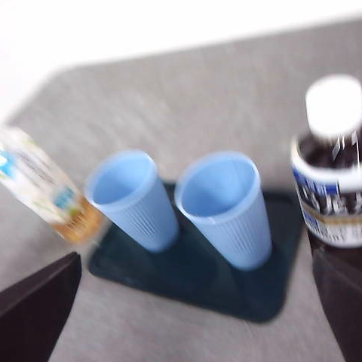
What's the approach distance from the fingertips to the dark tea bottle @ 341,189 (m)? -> The gripper's remaining advance to be level with the dark tea bottle @ 341,189 is 0.086 m.
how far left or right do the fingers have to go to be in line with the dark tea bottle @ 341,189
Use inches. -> The lateral shift required before the jaws line up with the dark tea bottle @ 341,189 is 3.4 in right.
